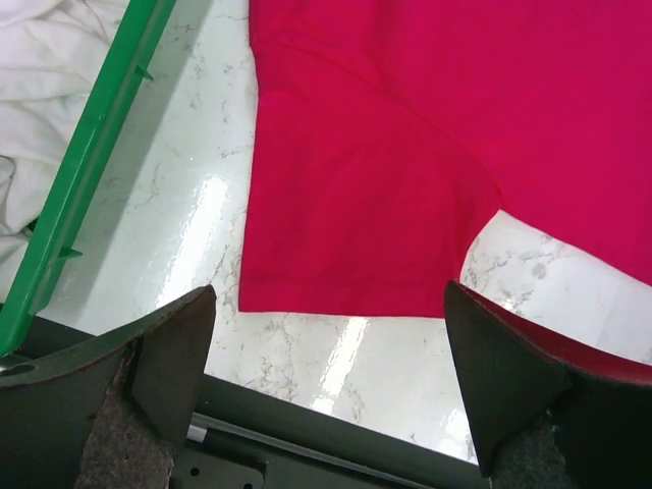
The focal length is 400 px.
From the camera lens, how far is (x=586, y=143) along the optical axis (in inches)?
12.59

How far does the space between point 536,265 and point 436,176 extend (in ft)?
0.374

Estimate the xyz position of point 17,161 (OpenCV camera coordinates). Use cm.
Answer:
(-19.2, -5.2, 24.1)

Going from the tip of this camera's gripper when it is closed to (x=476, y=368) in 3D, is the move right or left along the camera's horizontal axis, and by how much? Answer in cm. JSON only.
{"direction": "right", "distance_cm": 4.4}

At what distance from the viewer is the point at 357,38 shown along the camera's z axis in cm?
28.3

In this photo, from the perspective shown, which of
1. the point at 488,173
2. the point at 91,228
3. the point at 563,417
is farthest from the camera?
the point at 488,173

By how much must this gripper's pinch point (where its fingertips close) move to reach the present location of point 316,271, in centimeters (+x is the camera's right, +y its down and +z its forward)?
(-1.0, 0.0, 14.2)

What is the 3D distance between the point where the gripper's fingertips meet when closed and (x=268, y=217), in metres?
0.147

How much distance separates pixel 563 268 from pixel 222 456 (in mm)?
306

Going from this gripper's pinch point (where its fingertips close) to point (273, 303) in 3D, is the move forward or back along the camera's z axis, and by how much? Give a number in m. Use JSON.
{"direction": "forward", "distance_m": 0.139}

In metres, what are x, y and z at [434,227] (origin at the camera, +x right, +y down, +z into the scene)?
(0.078, -0.014, 0.302)

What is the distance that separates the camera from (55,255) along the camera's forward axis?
219 millimetres

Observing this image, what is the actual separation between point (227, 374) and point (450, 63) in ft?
0.928

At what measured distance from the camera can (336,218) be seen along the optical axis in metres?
0.292

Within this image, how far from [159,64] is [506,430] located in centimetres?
28.8

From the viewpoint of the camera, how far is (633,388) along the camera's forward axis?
0.057 metres

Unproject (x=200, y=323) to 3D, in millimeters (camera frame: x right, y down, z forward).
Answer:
(-44, 26, 132)

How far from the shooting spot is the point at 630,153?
32.7 cm

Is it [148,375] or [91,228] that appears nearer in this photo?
[148,375]

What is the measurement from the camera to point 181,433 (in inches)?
4.62

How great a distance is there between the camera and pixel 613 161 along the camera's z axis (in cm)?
32.5

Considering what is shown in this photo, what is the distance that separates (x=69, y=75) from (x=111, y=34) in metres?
0.038

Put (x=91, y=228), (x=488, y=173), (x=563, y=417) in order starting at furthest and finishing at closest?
(x=488, y=173)
(x=91, y=228)
(x=563, y=417)

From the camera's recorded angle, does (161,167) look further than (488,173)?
No

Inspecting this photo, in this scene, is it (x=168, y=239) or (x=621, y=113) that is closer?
(x=168, y=239)

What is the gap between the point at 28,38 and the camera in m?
0.235
